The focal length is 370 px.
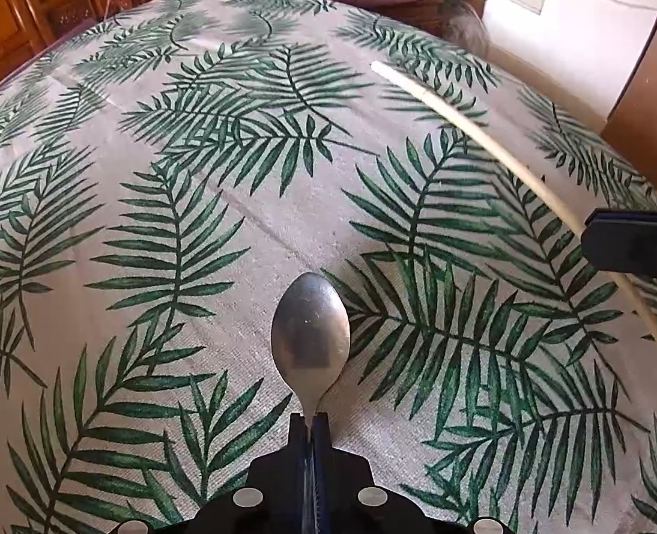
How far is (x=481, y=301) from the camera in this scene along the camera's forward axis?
15.3 centimetres

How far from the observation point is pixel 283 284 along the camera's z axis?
15.3 cm

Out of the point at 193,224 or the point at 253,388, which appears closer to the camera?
the point at 253,388

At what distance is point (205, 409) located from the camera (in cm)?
12.3

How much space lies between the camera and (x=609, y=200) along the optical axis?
20.5cm

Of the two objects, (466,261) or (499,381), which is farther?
(466,261)

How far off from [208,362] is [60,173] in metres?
0.18

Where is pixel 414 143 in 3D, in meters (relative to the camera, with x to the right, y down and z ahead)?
(0.051, -0.076, 0.210)

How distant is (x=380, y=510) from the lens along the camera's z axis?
67mm

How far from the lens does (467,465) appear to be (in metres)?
0.12

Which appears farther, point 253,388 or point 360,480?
point 253,388

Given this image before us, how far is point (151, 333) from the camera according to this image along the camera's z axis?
0.14 metres

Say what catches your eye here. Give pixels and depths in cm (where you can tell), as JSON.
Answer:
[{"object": "chopstick", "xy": [478, 128]}, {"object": "metal spoon", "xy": [310, 333], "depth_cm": 13.5}]

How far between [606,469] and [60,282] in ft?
0.90

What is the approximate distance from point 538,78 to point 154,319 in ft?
5.72

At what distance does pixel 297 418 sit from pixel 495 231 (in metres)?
0.13

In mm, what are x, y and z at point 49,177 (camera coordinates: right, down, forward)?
(-186, -71, 195)

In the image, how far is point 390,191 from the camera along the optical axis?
185 millimetres
